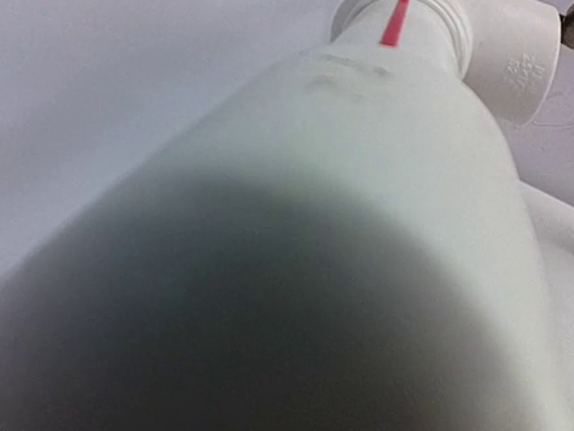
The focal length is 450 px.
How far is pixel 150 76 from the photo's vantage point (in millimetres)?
605

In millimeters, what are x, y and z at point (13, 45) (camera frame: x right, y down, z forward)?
(-311, -202, 426)

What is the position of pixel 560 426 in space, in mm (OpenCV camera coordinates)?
(309, 228, 397)

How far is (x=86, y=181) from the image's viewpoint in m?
0.586

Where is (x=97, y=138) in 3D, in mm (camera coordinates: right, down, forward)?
(-259, -109, 575)

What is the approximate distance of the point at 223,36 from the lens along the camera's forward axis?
2.241ft

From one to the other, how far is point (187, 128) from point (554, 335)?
24.60 inches

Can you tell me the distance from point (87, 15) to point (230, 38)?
10.46 inches

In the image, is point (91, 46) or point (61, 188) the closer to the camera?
point (91, 46)

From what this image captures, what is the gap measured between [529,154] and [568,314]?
399 mm

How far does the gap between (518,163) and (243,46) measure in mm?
591

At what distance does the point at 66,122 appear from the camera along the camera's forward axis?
52.6cm

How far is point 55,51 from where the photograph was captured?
18.66 inches

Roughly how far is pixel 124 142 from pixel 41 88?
15.9 cm

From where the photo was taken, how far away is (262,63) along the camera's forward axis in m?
0.783

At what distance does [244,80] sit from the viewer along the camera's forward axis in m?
0.766

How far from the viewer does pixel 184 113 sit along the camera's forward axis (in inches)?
27.05

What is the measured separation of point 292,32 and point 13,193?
57.6cm

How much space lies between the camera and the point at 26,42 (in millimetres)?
438
